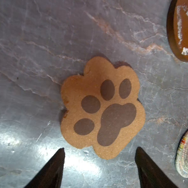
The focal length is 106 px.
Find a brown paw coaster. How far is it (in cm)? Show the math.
Position in the image: (102, 107)
Edges: (88, 146), (116, 68)
Span in the image = sqrt((116 - 88)^2 + (146 - 68)^2) = 83 px
Actual span: about 10.1 cm
Distance from the camera = focal length * actual span / span in the image = 106 * 10.1 / 83 = 12.9 cm
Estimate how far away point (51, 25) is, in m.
0.109
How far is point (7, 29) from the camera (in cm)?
9.7
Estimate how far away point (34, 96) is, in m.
0.110
